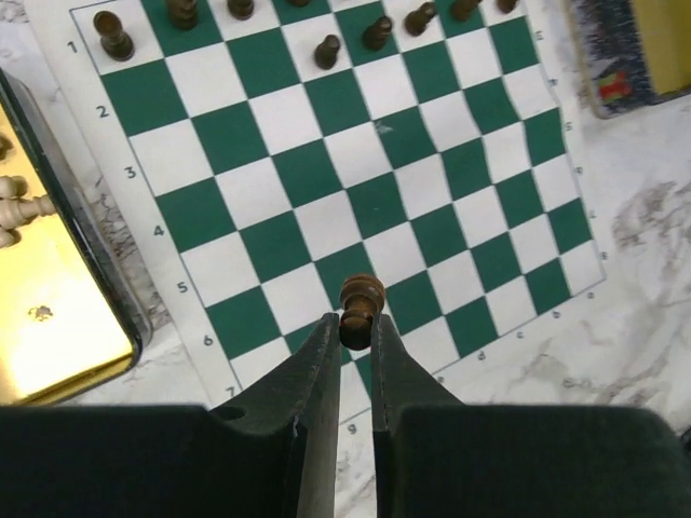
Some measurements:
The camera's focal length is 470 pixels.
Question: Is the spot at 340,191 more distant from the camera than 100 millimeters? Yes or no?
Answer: yes

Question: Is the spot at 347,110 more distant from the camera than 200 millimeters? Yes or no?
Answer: yes

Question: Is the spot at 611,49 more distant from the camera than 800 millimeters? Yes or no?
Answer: no

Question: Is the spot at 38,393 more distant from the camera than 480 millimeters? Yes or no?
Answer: no

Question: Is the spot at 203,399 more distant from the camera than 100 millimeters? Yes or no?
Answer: yes

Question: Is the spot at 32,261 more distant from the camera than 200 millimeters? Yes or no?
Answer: yes

